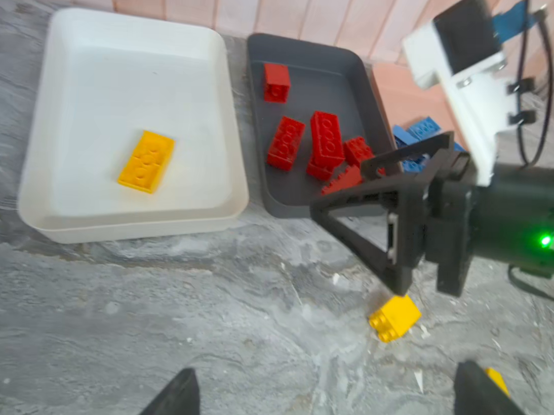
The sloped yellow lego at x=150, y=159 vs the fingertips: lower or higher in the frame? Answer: Higher.
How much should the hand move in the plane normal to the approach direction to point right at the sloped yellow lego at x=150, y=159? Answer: Left: 180mm, down: 45mm.
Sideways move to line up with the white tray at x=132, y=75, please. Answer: Left: 236mm.
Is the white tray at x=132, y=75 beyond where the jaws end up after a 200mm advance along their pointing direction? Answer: Yes.
